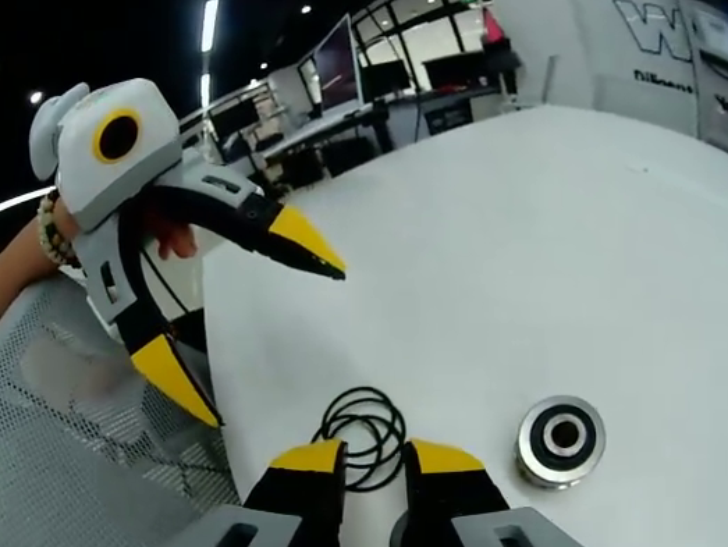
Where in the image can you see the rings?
(362, 432)

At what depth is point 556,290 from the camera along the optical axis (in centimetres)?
17.3

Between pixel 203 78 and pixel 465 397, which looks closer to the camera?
pixel 465 397

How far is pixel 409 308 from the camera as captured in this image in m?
0.21

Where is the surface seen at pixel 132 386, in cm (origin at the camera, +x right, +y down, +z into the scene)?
(-58.3, 26.5, 52.6)

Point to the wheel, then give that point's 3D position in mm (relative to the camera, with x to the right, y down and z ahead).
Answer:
[561,440], at (80, 67, 85)

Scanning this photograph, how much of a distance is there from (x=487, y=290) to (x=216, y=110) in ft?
18.20

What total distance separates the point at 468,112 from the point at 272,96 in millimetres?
3816

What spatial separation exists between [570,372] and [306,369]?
6.53 inches

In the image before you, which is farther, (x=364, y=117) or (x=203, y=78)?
(x=203, y=78)

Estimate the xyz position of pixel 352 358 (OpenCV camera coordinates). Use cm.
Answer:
(-0.8, 5.5, 18.6)

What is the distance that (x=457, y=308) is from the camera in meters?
0.19

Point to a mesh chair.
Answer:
[68,416]

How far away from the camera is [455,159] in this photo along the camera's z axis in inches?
17.91

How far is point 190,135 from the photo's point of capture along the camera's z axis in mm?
4023

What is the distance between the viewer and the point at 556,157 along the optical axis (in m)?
0.36

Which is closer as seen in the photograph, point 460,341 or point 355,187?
point 460,341

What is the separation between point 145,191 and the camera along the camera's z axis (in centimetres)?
13.2

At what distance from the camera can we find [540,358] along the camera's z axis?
13.9cm

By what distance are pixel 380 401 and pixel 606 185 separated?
358mm
